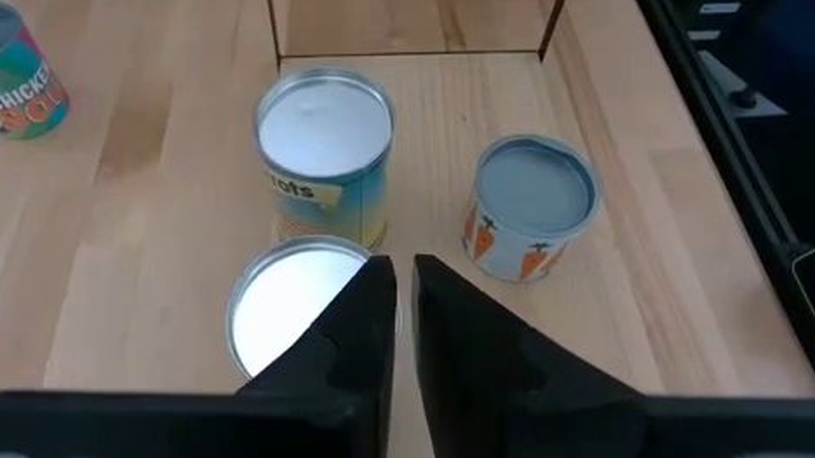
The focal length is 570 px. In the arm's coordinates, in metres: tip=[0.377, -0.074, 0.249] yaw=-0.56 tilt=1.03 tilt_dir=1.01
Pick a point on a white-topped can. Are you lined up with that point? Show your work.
White-topped can: pixel (324, 110)
Going straight down, the gripper lands: below the image
Gap right in the image ≈ -0.022 m
Gap up in the image ≈ 0.148 m
Image right, in the arm's axes = (cos(yaw), sin(yaw)) = (cos(-0.56), sin(-0.56)) = (0.847, -0.531)
Image up, in the arm's axes = (-sin(yaw), cos(yaw)) = (0.531, 0.847)
Move = gap right × image right + gap up × image up = -0.022 × (0.847, -0.531) + 0.148 × (0.531, 0.847) = (0.060, 0.137) m
New position = tip + move = (0.377, -0.074) + (0.060, 0.137) = (0.437, 0.063) m
Length of the move = √(0.060² + 0.137²) = 0.150 m
Lined up (within 0.02 m)? 0.150 ≥ 0.02, so no
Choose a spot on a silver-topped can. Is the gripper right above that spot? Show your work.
Silver-topped can: pixel (293, 279)
Going straight down, the gripper lands: below the image
Gap right in the image ≈ -0.033 m
Gap up in the image ≈ 0.058 m
Image right, in the arm's axes = (cos(yaw), sin(yaw)) = (cos(-0.56), sin(-0.56)) = (0.847, -0.531)
Image up, in the arm's axes = (-sin(yaw), cos(yaw)) = (0.531, 0.847)
Move = gap right × image right + gap up × image up = -0.033 × (0.847, -0.531) + 0.058 × (0.531, 0.847) = (0.003, 0.067) m
New position = tip + move = (0.377, -0.074) + (0.003, 0.067) = (0.380, -0.007) m
Length of the move = √(0.003² + 0.067²) = 0.067 m
Lined up (within 0.02 m)? 0.067 ≥ 0.02, so no
